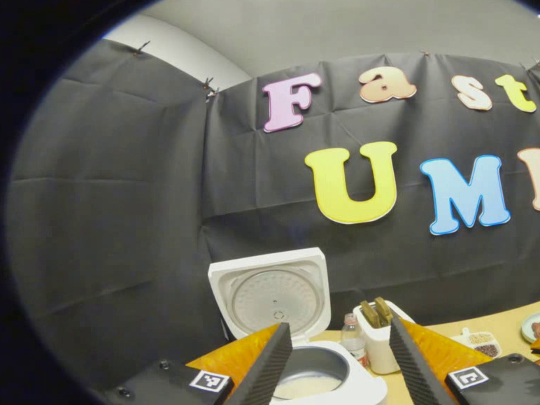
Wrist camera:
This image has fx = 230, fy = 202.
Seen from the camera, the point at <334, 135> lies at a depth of 0.89 metres.
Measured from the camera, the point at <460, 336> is 0.40 metres away.
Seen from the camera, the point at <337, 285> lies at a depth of 0.80 metres.
